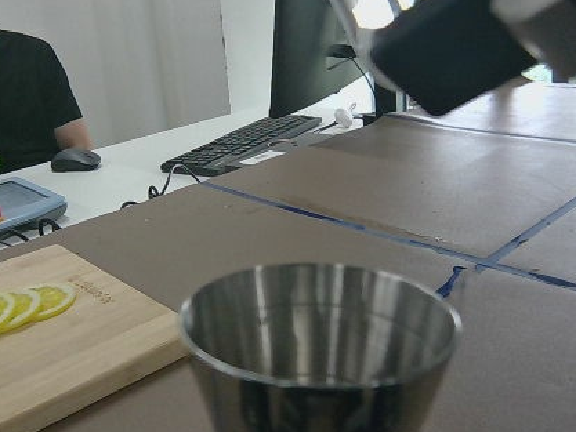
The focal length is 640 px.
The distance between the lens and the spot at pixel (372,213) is 27.0 inches.
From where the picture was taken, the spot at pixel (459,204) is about 27.2 inches away.
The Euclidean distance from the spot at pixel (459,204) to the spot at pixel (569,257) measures 6.0 inches.
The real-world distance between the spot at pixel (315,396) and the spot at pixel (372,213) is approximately 23.5 inches.
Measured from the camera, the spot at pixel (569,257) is 22.0 inches away.
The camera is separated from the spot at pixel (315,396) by 3.8 inches.
